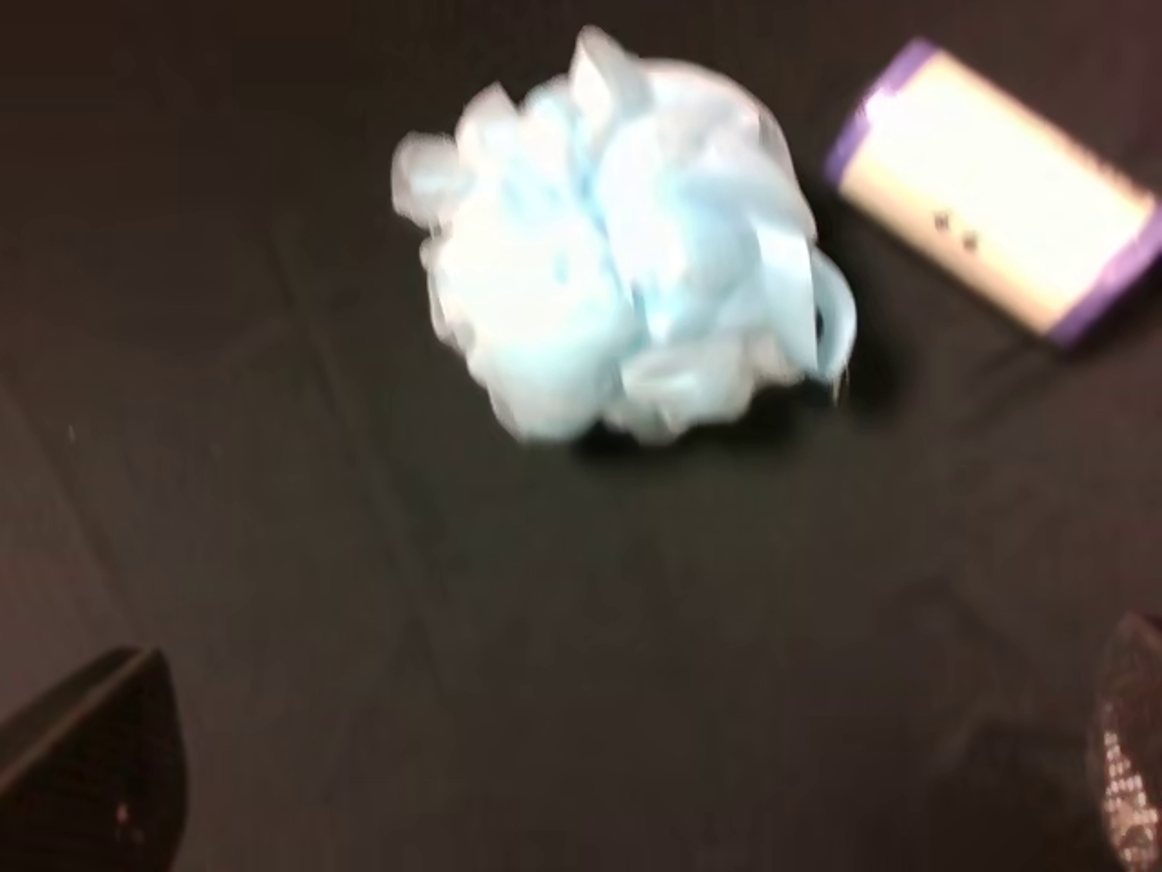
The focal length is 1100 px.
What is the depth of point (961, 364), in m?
0.44
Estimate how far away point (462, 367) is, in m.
0.46
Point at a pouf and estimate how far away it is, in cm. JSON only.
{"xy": [621, 269], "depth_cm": 36.4}
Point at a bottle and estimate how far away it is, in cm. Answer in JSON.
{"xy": [995, 188], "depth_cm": 40.1}
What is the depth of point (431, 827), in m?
0.42
